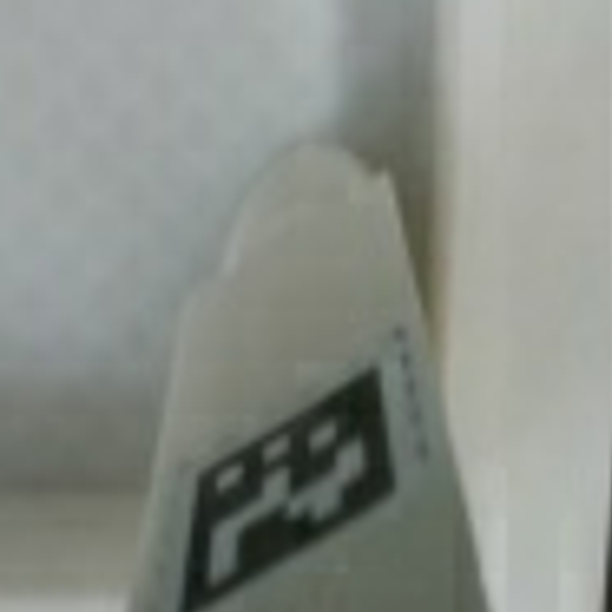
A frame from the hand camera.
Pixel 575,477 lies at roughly 0.163 m from the camera.
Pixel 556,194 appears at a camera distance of 0.155 m.
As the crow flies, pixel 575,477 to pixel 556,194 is 0.026 m.
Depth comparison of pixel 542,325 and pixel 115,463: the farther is pixel 115,463.
